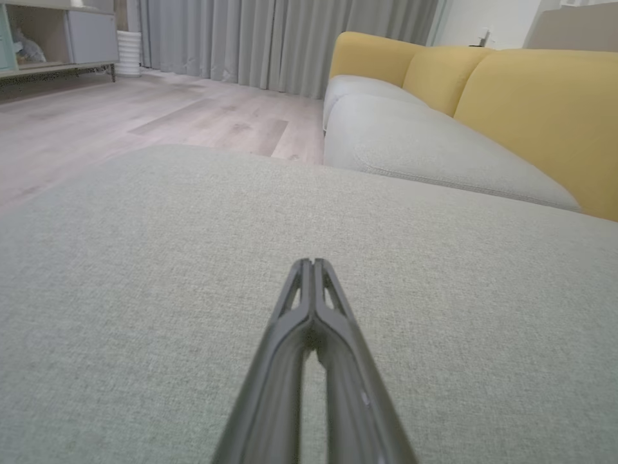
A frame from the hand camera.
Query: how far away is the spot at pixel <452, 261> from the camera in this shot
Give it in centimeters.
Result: 27.8 cm
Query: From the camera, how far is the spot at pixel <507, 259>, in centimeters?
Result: 29.4 cm
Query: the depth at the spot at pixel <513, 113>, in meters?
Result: 1.088 m
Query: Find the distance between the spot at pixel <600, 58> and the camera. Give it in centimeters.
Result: 80.7 cm
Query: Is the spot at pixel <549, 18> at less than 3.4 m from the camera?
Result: yes
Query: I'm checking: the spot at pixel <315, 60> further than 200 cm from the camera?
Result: yes
